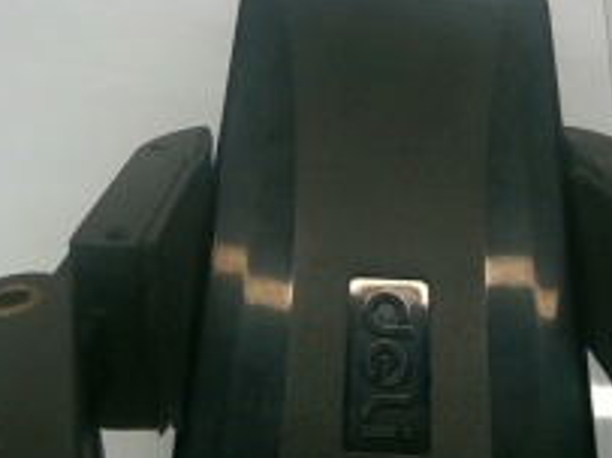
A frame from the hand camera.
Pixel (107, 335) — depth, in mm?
Roughly 72mm.

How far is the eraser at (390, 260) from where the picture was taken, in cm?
7.8cm from the camera.

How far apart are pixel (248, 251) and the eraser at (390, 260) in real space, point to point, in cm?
Roughly 1.7cm in a straight line.

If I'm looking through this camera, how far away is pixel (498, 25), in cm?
The camera is 8.9cm from pixel (498, 25).

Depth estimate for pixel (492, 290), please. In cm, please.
Looks like 7.6cm.

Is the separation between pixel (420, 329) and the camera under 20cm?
Yes.

